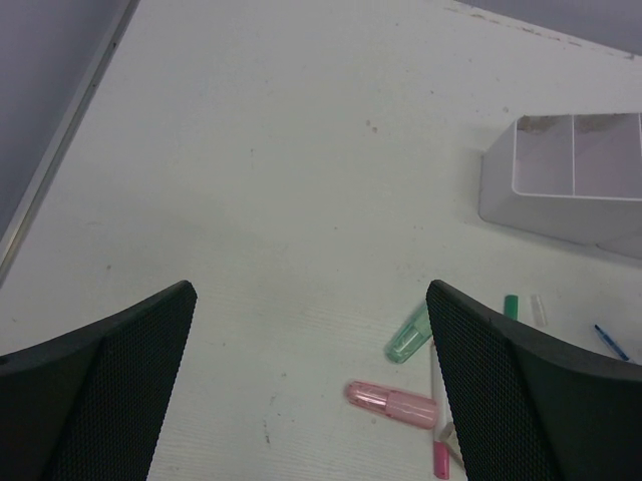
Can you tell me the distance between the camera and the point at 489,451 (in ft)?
0.317

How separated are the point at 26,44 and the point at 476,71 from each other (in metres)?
0.505

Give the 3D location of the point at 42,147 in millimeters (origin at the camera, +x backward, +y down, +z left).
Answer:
(-405, -100, 298)

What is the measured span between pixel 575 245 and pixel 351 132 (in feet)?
0.948

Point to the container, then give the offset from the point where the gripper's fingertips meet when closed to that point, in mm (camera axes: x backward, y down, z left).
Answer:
(572, 191), offset (-211, -72, -236)

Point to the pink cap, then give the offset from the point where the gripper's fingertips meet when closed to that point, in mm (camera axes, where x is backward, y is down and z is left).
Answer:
[391,404], offset (-205, 122, -67)

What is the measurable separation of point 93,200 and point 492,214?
16.17 inches

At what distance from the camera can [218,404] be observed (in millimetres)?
344

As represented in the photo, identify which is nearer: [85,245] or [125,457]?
[125,457]

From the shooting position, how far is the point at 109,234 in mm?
374

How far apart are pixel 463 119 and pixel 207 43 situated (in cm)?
32.1

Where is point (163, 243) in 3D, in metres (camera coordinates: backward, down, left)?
(-0.379, -0.001, 0.160)

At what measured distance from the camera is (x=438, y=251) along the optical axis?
1.378 feet

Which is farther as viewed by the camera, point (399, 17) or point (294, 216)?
point (399, 17)

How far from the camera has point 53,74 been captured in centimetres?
41.7

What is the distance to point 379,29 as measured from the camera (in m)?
0.503

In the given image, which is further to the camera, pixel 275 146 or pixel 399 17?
pixel 399 17

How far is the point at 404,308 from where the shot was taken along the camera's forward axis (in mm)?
395

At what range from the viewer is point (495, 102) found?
49.4 cm
